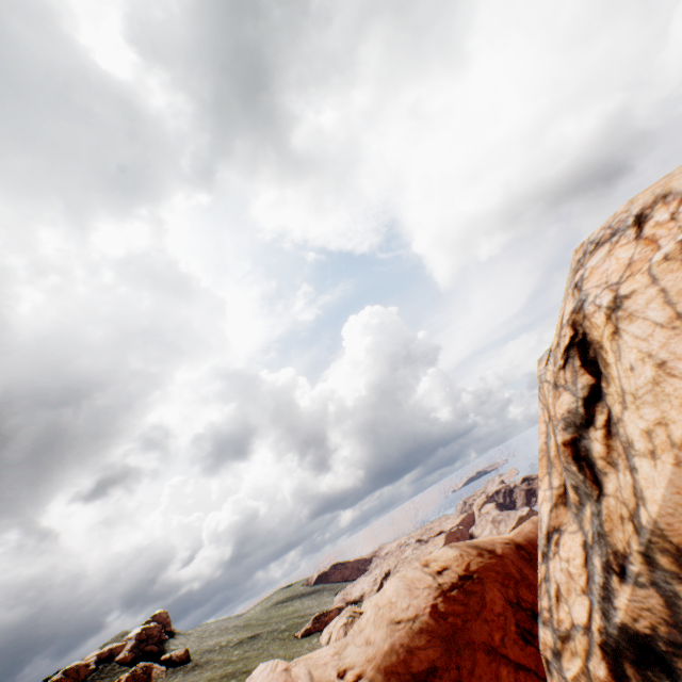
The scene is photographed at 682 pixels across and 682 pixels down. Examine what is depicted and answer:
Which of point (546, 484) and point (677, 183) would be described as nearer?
point (677, 183)

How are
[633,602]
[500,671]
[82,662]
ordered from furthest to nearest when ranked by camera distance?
[82,662], [500,671], [633,602]

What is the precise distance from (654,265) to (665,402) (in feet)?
8.06

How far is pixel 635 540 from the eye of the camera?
20.4 ft

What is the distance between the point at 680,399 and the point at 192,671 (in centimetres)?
9519

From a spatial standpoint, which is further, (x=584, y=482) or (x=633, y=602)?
(x=584, y=482)

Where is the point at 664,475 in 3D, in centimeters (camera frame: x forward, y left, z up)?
(584, -554, -231)

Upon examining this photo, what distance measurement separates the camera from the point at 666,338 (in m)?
5.93

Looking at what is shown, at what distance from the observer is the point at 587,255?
8.91m

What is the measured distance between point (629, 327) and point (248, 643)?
101734 millimetres

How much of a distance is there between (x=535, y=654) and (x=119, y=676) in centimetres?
9435

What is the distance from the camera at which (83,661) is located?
70.1m

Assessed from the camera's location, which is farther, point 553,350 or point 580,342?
point 553,350

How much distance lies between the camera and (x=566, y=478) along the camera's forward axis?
827 cm

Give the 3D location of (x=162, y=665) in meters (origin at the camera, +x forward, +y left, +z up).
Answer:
(69.31, 36.28, -65.96)

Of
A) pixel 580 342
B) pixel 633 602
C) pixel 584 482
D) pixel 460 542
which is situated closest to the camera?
pixel 633 602

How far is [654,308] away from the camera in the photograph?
243 inches

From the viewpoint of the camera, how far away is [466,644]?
1197 cm

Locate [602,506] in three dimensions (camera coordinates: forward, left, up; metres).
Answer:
(7.32, -5.61, -3.56)

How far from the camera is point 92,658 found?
237ft

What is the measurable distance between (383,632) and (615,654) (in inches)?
365

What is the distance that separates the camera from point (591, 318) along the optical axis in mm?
7895

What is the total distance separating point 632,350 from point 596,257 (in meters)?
2.82
